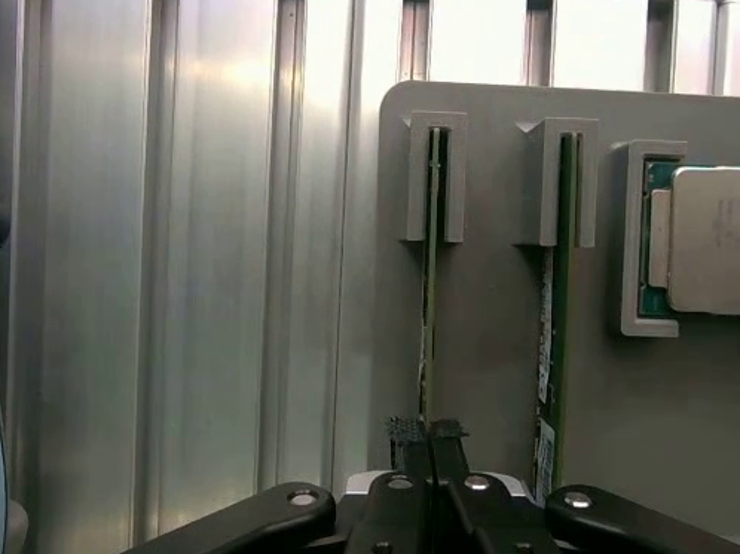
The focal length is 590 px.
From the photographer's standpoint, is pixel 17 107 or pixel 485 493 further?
pixel 17 107

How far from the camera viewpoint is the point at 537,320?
0.596ft

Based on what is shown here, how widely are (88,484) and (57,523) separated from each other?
16 millimetres

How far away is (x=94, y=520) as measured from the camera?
19.6 cm

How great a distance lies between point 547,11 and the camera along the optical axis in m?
0.186

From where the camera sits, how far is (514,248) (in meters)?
0.181

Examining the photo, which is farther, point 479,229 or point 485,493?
point 479,229

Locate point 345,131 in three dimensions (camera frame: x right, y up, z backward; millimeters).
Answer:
(-8, 47, -187)

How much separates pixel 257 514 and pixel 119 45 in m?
0.155

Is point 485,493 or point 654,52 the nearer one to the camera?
point 485,493

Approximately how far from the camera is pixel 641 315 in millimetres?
171

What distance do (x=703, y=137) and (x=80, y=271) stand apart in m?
0.202

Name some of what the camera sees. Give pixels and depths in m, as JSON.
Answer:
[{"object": "grey holder", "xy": [492, 382], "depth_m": 0.183}, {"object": "ram", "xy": [430, 293], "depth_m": 0.165}, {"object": "square silver processor", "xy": [730, 239], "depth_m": 0.165}]

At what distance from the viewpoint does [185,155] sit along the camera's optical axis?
0.188 m

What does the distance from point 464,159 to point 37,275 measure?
0.455 ft

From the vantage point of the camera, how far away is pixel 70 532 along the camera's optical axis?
196mm

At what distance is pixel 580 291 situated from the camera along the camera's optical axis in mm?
180

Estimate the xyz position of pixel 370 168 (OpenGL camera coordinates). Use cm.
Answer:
(0.0, 3.5, -18.7)
